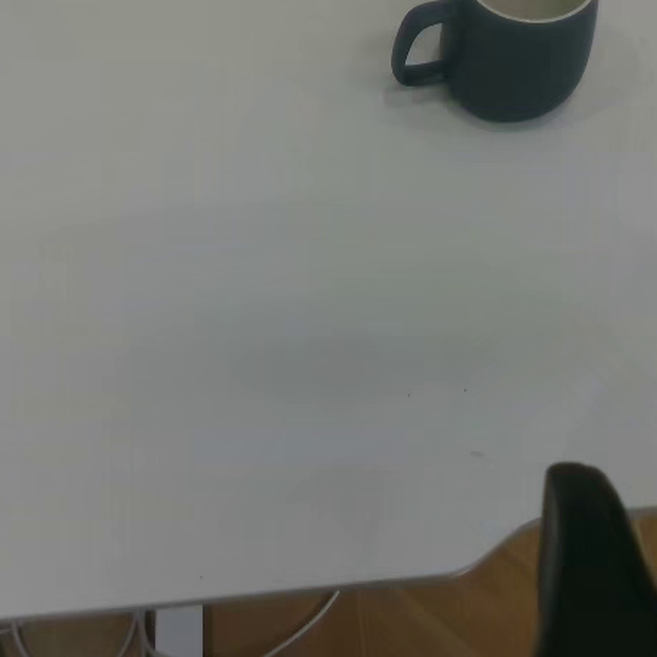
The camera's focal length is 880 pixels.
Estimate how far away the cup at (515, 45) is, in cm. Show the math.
Actual size: about 11.9 cm
Endpoints: (393, 45), (591, 45)
Size in the image = 591 - 393 = 198 px
Depth = focal length * actual size / size in the image = 880 * 11.9 / 198 = 52.9 cm
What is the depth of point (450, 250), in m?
0.54
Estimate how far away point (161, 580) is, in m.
0.45
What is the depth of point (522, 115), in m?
0.56
